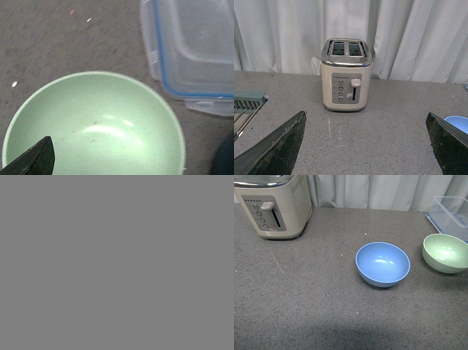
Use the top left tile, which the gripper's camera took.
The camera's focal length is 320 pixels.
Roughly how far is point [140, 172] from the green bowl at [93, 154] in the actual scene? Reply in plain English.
That's roughly 4.5 cm.
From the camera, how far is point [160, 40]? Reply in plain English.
It's about 36.9 cm away.
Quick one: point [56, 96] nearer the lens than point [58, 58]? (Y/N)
Y
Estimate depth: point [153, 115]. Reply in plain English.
28.0 cm or so.
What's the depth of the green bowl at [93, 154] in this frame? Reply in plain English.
That's 29.1 cm.
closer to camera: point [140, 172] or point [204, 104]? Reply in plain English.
Point [140, 172] is the nearer one.
